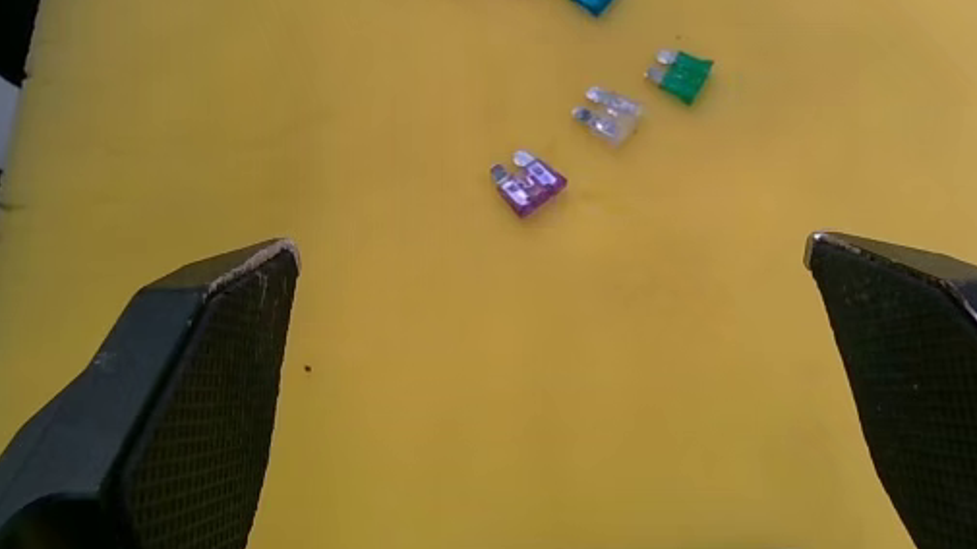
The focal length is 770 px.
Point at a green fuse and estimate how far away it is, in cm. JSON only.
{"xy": [683, 74], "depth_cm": 25.1}
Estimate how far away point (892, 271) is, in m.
0.084
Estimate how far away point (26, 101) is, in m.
0.230
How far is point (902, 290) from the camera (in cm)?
8.2
